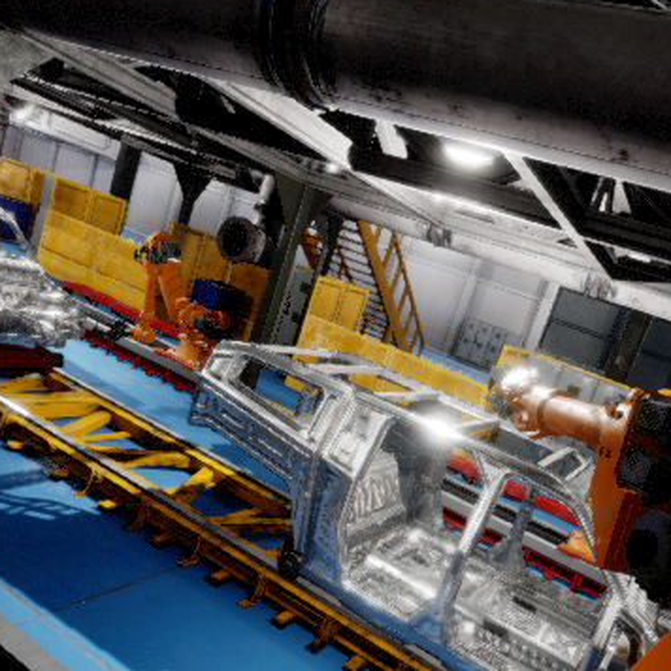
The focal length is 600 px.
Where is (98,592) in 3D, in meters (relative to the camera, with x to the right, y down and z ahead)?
(-1.59, 1.79, 4.28)

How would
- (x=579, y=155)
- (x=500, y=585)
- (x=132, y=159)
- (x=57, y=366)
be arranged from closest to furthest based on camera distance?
1. (x=579, y=155)
2. (x=500, y=585)
3. (x=57, y=366)
4. (x=132, y=159)

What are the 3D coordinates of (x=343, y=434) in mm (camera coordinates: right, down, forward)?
(81, 699, 4171)

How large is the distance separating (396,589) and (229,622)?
50.5 inches

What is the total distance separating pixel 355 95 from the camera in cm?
239

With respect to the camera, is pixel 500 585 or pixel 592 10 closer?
pixel 592 10

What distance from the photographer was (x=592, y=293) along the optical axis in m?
6.21

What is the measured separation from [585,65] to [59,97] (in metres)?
9.40

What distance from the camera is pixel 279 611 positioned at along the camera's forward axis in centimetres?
456

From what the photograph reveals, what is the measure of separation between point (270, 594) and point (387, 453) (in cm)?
179

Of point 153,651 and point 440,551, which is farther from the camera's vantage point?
point 440,551

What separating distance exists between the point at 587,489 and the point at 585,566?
3106 millimetres

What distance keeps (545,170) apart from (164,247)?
21.8ft

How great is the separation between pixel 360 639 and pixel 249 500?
2246mm

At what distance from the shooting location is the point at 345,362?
20.0 feet

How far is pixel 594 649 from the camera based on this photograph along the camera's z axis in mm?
3095

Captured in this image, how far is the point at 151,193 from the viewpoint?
135 feet

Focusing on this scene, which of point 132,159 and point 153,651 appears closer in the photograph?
point 153,651

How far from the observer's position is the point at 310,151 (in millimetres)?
5528

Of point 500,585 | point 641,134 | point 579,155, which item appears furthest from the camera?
point 500,585

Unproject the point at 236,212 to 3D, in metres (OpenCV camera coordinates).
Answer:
(-5.38, -6.94, 37.52)

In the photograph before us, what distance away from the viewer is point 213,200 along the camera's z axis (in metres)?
38.5

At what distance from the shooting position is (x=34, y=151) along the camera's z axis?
157ft
